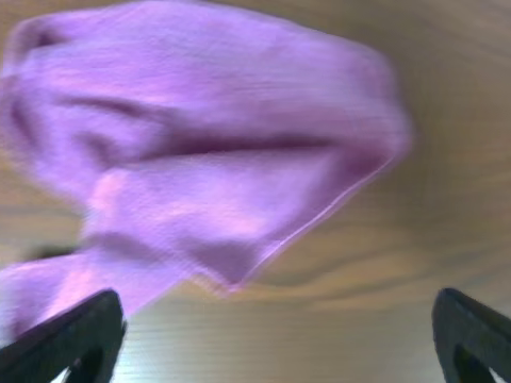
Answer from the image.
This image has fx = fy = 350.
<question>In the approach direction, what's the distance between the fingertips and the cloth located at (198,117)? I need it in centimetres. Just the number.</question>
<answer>16.2</answer>
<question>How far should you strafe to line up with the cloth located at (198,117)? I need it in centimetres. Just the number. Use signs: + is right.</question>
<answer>-5.1</answer>
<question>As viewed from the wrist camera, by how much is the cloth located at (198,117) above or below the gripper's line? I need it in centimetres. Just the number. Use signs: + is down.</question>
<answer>-1.8</answer>
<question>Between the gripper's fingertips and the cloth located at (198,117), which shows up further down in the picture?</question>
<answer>the gripper's fingertips</answer>
